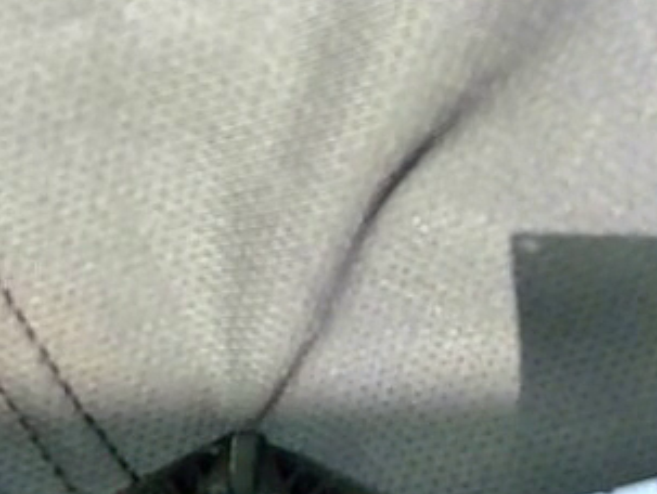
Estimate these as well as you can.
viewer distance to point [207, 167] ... 12.2 centimetres.
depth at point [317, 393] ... 12.7 centimetres.
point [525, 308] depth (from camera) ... 12.9 centimetres.
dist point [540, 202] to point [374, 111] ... 2.5 centimetres.
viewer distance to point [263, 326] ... 12.4 centimetres.
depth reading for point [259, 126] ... 12.3 centimetres.
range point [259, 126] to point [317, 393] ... 3.5 centimetres.
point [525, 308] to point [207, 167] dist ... 4.5 centimetres.
